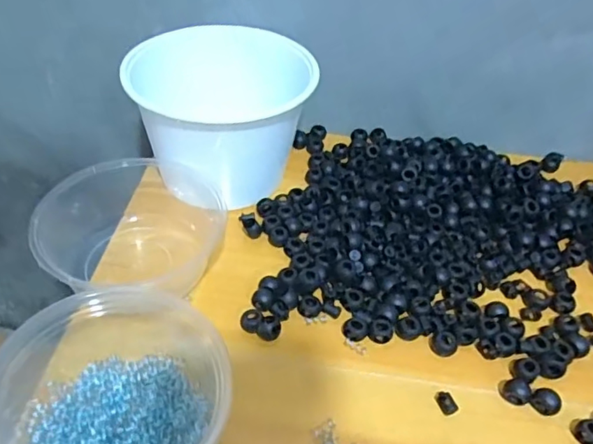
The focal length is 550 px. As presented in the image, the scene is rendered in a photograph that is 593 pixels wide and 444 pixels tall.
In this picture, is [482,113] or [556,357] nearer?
[556,357]

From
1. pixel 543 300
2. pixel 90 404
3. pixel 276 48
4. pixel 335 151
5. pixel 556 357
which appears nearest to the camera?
pixel 90 404

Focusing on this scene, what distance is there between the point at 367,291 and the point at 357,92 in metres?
0.237

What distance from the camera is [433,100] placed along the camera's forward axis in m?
0.574

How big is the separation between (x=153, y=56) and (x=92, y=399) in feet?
0.943

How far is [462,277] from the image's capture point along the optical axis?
0.451 metres

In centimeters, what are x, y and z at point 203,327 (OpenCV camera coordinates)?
(-5.6, 6.4, 33.2)

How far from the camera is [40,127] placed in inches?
24.84

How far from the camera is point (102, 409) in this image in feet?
1.092

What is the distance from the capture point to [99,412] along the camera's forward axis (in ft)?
1.085

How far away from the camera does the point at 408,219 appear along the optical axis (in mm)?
494

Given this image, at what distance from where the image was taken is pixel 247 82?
475 mm

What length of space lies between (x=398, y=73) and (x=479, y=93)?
8.3 centimetres

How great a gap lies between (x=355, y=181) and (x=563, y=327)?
205 mm

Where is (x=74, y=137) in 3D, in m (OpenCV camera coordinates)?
(-0.266, -0.102, 0.644)

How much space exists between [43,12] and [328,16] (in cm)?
28.3

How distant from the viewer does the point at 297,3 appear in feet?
1.733

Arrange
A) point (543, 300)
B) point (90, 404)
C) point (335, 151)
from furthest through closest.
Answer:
point (335, 151), point (543, 300), point (90, 404)

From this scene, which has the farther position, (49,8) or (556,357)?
(49,8)

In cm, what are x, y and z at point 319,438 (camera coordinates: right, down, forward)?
(1.5, 13.7, 35.1)

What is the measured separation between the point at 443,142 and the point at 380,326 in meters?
0.255

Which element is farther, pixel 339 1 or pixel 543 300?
pixel 339 1

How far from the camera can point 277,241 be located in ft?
1.558
